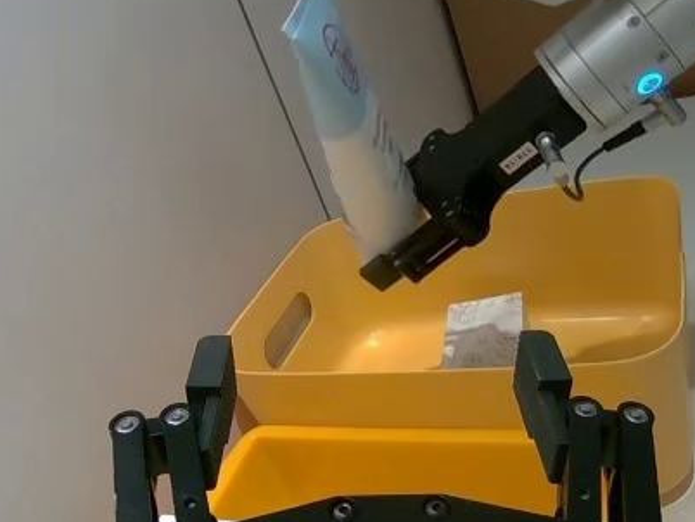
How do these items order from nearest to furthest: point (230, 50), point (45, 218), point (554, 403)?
point (554, 403)
point (45, 218)
point (230, 50)

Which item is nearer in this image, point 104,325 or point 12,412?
point 12,412

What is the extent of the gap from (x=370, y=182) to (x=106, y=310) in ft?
0.58

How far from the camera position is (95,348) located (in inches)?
15.57

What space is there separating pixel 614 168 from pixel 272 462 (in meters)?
0.52

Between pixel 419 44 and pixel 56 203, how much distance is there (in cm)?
58.7

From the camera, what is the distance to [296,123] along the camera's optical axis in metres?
0.59

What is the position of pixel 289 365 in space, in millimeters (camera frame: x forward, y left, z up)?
(544, 46, -82)

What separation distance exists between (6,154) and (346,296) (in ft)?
1.08

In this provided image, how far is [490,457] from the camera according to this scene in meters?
0.39

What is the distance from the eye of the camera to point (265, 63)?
22.02 inches

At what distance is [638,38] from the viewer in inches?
12.39

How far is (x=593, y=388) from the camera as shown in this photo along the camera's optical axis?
0.34 meters

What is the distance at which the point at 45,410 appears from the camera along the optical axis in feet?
1.19

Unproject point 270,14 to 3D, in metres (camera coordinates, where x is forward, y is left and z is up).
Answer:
(0.567, 0.065, 0.209)

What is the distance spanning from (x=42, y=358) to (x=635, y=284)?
0.42 metres

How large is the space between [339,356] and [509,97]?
0.31 m

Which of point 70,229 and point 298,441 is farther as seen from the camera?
point 298,441

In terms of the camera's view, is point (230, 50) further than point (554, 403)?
Yes

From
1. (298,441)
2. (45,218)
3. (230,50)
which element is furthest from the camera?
(230,50)

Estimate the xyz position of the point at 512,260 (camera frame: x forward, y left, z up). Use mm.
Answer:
(558, -135, 1)

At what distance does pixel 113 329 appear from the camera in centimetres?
40.6

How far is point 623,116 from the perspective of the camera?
34.0 centimetres
